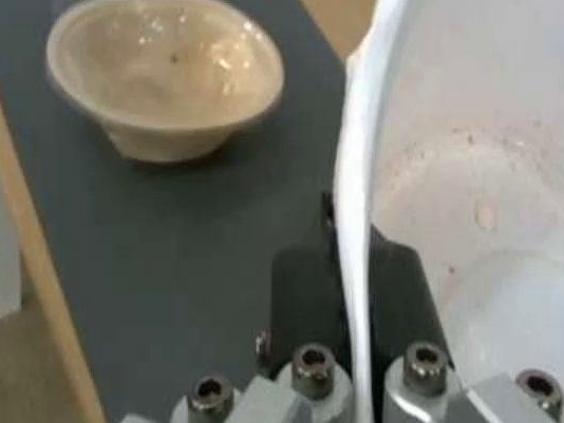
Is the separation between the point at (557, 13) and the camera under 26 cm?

yes

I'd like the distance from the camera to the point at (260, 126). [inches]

approximately 22.9 in

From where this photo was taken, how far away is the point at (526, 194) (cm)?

approximately 20.9 cm

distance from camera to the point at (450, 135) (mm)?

approximately 201 mm

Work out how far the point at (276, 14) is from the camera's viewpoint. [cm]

approximately 69.7 cm

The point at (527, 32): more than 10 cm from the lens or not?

yes

